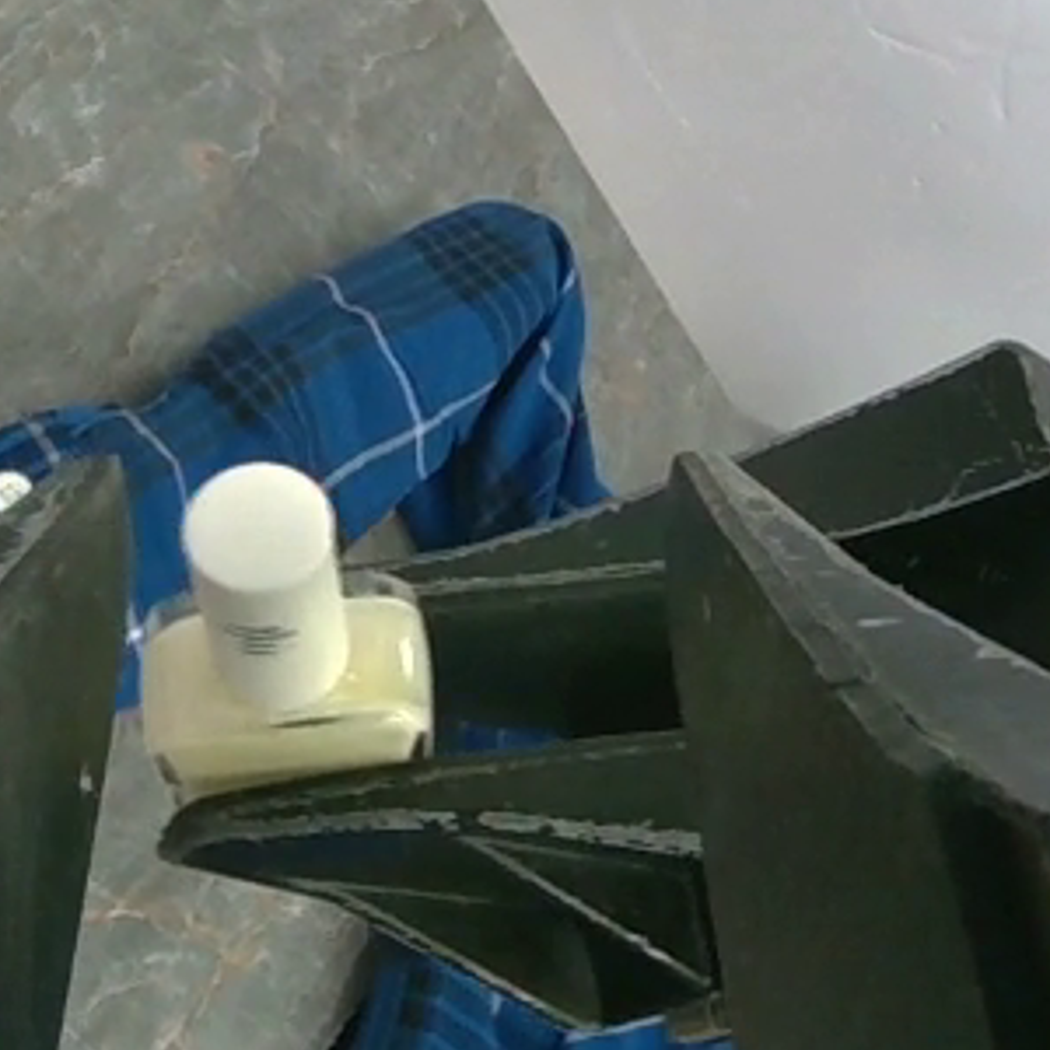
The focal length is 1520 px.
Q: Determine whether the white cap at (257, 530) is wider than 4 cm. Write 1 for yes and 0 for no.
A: 0
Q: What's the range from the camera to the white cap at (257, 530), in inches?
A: approx. 6.4 in
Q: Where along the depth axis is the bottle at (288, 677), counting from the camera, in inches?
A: approx. 6.9 in
